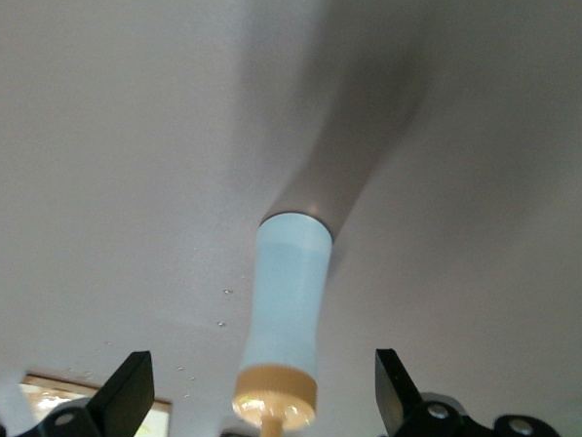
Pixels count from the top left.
A straight line from the bottle @ (286, 294) to pixel (516, 364) would be thirty-five centimetres long.
The depth of the bottle @ (286, 294) is twenty-eight centimetres.
From where the picture was taken, pixel (459, 270) is about thirty-six centimetres away.
Out of pixel (448, 360) and pixel (517, 276), the one further from the camera is pixel (448, 360).
Depth comparison of pixel (439, 355) and pixel (501, 410): the farther is pixel (501, 410).
The depth of pixel (238, 271) is forty centimetres.
